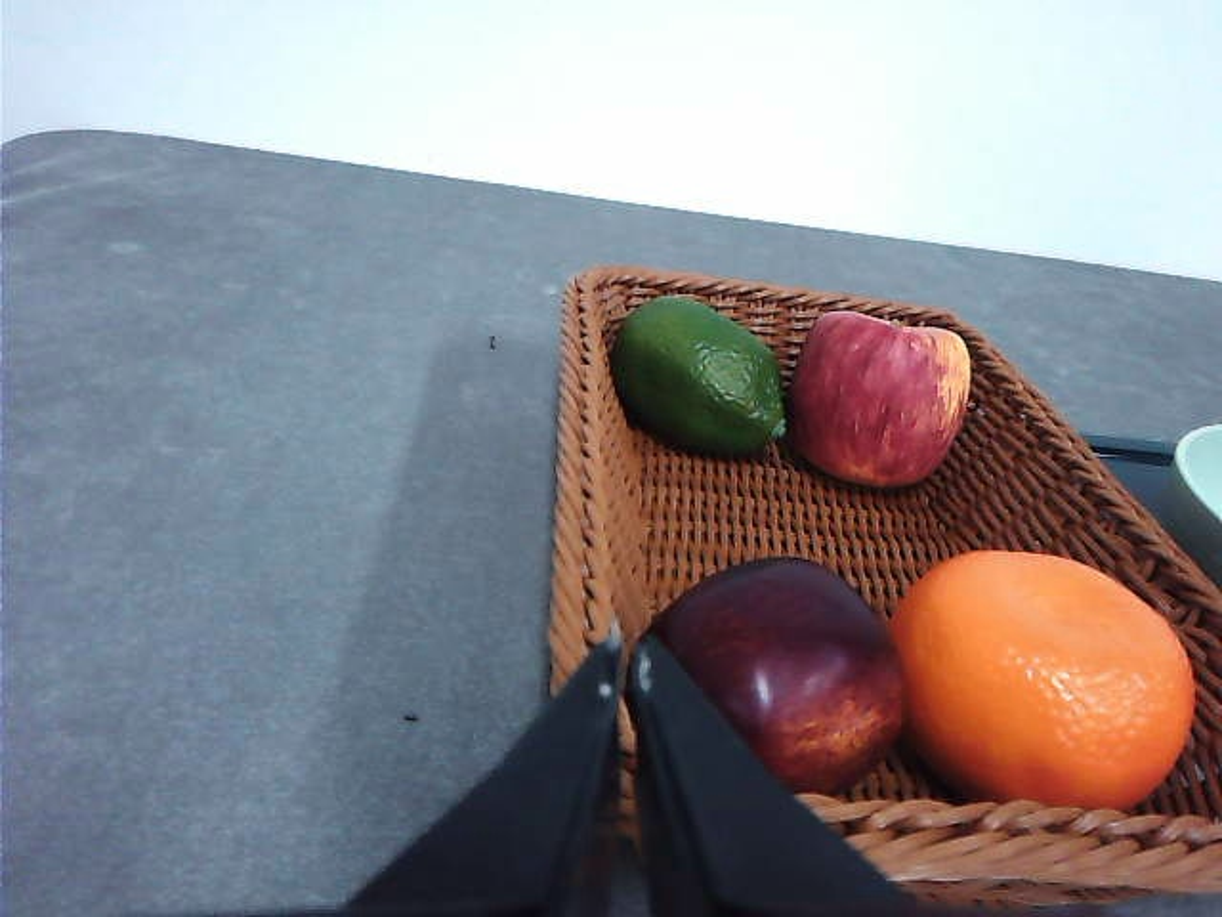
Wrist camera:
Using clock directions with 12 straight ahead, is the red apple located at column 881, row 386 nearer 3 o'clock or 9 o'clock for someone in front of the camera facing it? 9 o'clock
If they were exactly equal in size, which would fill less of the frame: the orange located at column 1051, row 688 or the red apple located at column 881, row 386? The red apple
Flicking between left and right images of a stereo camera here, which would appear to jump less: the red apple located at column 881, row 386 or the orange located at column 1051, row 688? The red apple
